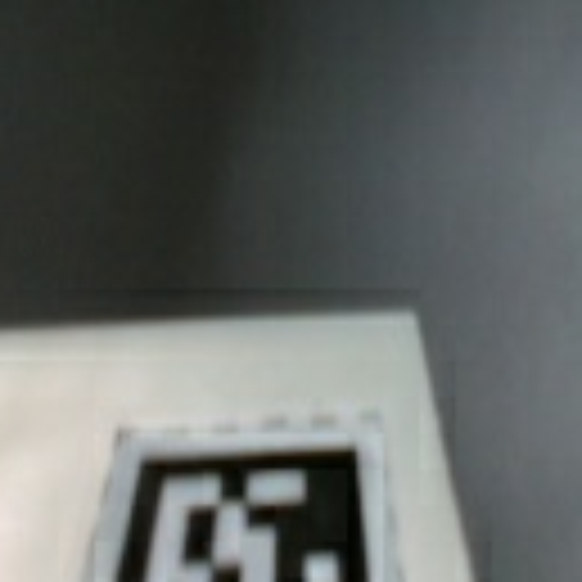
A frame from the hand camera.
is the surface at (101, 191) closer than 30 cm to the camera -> yes
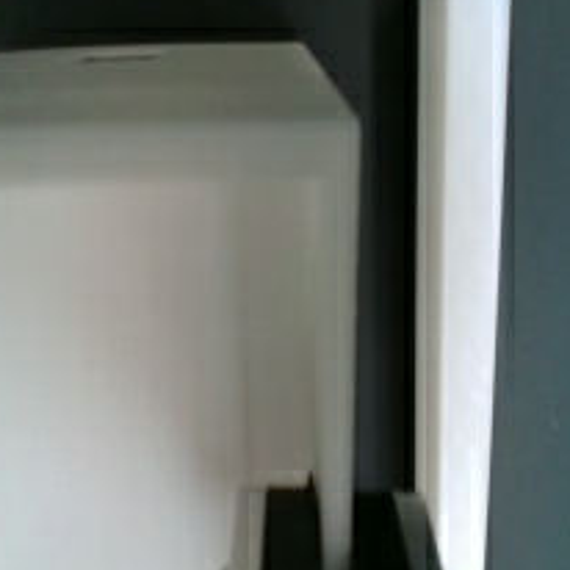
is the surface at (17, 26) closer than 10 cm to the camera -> no
